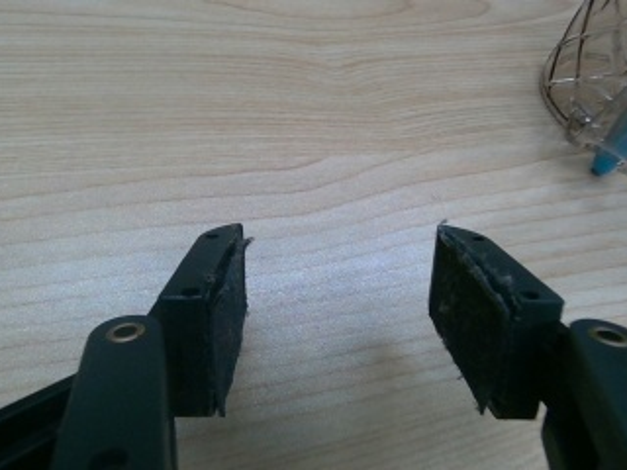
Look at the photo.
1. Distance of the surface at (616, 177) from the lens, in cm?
16.6
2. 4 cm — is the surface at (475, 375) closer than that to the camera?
Nope.
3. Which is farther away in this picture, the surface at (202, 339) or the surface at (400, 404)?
surface at (400, 404)
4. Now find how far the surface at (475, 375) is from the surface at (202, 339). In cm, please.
5.2
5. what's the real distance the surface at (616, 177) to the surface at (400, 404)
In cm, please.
12.7
